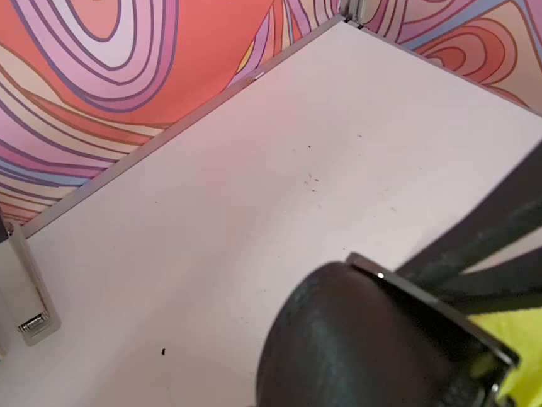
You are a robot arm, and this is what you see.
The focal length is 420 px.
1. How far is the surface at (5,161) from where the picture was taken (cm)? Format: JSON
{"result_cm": 45.2}
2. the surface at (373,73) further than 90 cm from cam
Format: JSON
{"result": false}
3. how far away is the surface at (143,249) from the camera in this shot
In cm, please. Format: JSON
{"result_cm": 47.2}
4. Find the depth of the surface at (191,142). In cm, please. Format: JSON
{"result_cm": 57.1}
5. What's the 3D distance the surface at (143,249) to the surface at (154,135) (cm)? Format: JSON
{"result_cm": 18.5}
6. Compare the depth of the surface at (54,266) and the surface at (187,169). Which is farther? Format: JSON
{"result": "surface at (187,169)"}
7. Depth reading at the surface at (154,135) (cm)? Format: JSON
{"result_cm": 59.2}
